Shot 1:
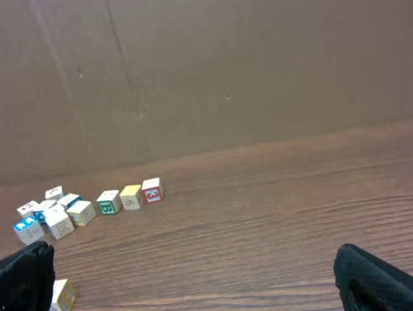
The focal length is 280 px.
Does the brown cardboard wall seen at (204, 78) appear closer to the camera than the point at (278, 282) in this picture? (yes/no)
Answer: No
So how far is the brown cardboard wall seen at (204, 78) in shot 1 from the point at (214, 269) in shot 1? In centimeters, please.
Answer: 38.0
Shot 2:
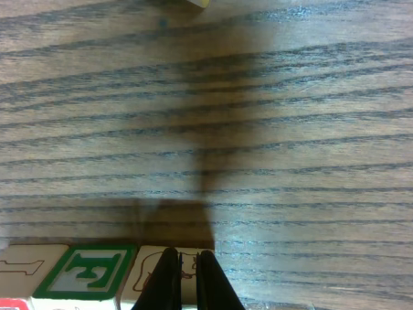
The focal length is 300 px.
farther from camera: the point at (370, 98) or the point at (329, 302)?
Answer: point at (329, 302)
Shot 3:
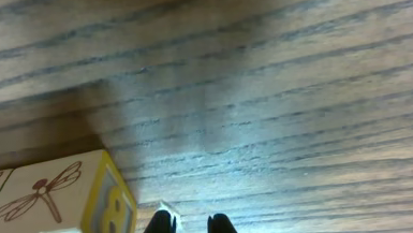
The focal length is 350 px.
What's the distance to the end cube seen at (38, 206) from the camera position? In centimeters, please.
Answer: 9.1
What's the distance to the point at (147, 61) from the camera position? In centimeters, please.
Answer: 9.0
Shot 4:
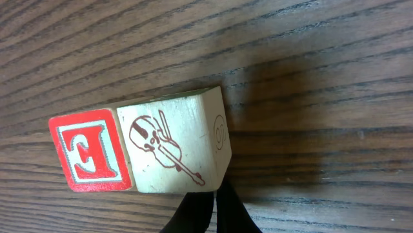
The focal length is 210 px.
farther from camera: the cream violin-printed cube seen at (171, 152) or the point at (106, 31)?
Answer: point at (106, 31)
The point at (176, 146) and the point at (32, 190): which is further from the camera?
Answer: point at (32, 190)
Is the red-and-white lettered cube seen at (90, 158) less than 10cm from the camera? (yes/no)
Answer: Yes
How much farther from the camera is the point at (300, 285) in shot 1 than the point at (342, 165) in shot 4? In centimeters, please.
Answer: 20.8
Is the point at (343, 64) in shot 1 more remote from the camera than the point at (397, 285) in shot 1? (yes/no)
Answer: Yes
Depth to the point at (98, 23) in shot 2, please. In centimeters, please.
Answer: 9.6
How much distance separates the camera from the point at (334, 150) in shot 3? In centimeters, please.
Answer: 11.0
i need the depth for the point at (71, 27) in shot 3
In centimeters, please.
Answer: 8.4
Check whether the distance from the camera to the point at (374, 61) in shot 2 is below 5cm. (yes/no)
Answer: No
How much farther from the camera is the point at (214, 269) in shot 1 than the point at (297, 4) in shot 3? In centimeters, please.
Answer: 24.7
